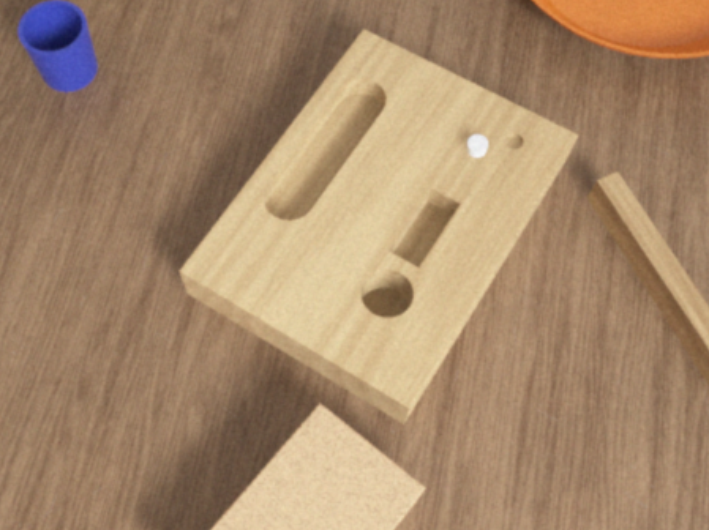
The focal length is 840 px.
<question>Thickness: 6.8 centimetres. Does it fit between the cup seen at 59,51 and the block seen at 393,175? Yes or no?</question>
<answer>Yes.</answer>
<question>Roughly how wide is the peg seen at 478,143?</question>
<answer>1.2 centimetres.</answer>
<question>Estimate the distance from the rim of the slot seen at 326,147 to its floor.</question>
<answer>1.5 centimetres.</answer>
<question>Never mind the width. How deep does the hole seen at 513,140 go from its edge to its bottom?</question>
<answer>0.4 centimetres.</answer>
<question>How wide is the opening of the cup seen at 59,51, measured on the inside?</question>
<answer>3.9 centimetres.</answer>
